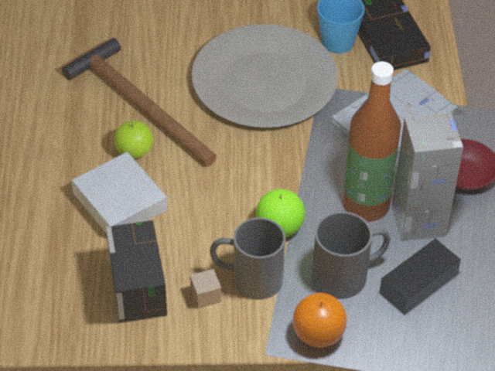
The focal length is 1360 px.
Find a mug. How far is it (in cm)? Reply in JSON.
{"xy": [253, 269], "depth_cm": 199.1}
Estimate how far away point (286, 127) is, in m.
2.28
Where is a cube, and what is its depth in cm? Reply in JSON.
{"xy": [206, 288], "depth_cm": 201.5}
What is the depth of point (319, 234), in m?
2.03
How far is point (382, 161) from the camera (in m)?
2.04
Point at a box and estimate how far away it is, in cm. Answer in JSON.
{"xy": [137, 271], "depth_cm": 198.0}
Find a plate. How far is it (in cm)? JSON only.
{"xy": [264, 75], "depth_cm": 235.3}
